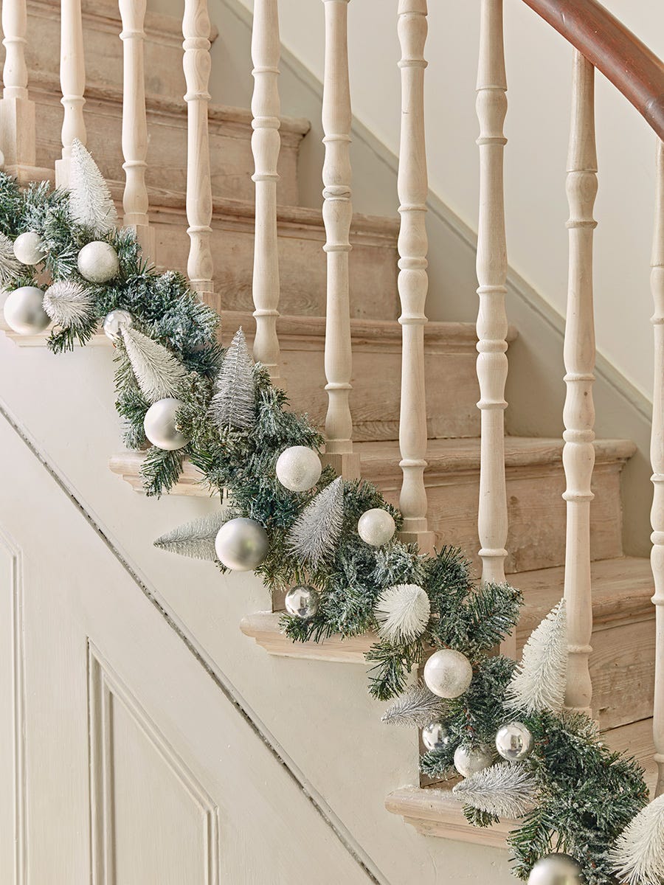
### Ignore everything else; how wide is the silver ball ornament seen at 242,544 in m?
0.06

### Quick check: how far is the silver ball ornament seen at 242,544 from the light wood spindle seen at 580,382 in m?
0.43

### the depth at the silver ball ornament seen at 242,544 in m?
1.73

